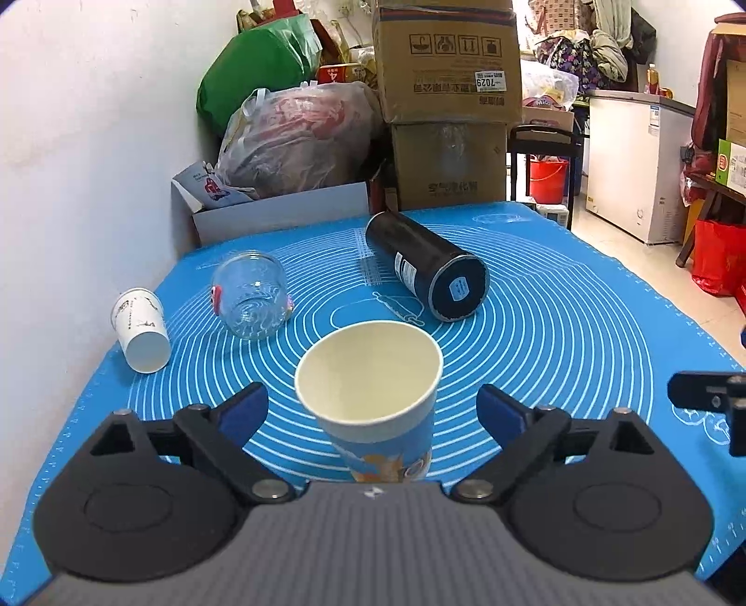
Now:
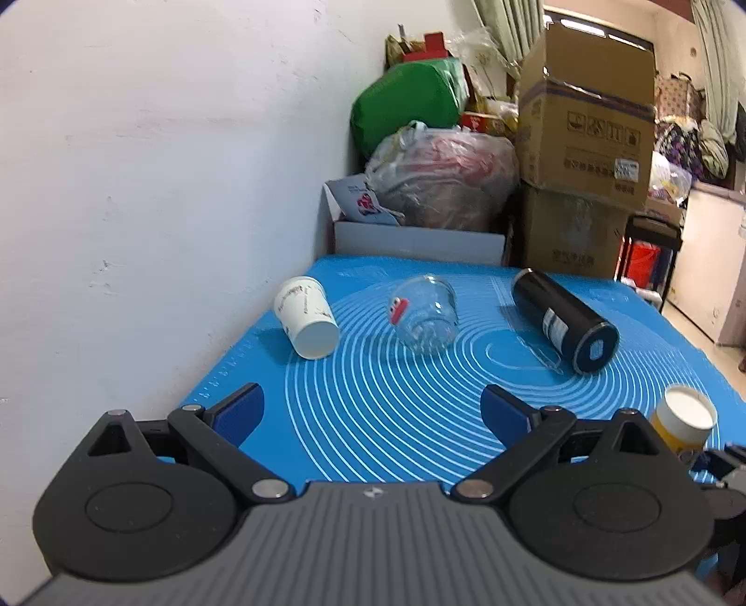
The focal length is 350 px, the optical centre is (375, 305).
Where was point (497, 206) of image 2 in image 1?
[358, 153]
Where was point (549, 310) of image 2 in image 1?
[397, 254]
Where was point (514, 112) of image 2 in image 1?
[371, 54]
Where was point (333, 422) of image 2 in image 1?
hidden
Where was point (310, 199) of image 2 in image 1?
[160, 200]
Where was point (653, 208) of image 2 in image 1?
[537, 117]
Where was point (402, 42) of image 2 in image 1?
[253, 13]
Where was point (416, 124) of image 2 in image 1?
[257, 91]
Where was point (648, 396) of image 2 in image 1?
[544, 328]
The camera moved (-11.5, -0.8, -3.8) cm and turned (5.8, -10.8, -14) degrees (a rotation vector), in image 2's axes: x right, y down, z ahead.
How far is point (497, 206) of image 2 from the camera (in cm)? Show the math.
In image 1: (358, 153)
Lens distortion: too large to triangulate
Estimated depth ≈ 75.8 cm
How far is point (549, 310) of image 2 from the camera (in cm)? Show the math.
In image 1: (397, 254)
Lens distortion: too large to triangulate
Estimated depth ≈ 39.2 cm
